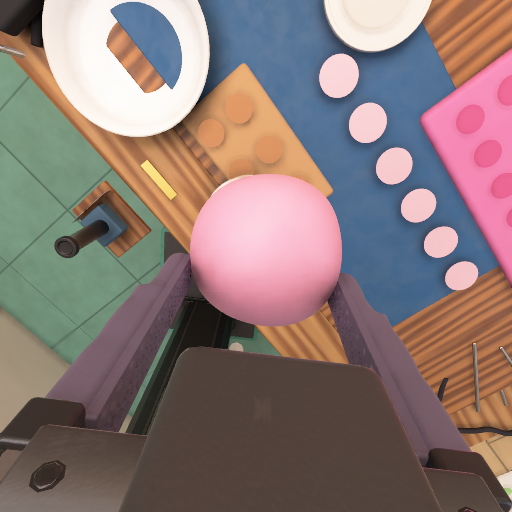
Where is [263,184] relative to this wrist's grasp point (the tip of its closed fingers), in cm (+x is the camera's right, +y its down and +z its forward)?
(0.1, -4.3, -2.6)

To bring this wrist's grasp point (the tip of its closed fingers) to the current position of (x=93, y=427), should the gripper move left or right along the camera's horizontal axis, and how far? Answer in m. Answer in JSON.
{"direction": "left", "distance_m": 0.040}

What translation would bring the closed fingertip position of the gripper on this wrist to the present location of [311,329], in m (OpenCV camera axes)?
(0.117, 0.147, 0.526)

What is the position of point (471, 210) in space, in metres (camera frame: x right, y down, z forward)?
(0.383, -0.081, 0.571)

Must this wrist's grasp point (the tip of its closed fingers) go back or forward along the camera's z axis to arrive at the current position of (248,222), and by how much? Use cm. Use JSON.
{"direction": "back", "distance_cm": 3.2}

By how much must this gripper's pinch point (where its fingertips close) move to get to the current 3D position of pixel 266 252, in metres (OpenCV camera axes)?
(0.002, -0.013, -0.033)

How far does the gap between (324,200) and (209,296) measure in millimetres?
70

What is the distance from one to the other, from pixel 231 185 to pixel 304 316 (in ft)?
0.234

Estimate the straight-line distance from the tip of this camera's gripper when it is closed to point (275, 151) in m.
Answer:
0.418

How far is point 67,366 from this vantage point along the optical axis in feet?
5.474

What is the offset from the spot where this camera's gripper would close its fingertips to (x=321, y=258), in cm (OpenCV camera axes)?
(2.6, -1.0, -2.8)

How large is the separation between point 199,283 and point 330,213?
0.070 meters

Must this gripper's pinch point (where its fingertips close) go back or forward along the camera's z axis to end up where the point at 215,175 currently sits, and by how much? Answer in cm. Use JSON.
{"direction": "forward", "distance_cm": 40.6}

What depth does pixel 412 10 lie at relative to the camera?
0.460 m

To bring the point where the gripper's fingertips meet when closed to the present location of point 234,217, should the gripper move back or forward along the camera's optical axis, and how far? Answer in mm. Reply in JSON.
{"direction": "back", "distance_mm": 29}

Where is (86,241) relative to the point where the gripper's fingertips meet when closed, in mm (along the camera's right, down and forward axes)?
(-265, -34, 329)

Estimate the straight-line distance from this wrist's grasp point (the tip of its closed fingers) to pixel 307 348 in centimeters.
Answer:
58.9

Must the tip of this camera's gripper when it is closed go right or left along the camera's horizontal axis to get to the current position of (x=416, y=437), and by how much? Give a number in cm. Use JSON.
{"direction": "right", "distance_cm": 3.6}

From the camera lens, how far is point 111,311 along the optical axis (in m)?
1.558

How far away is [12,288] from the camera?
60.17 inches
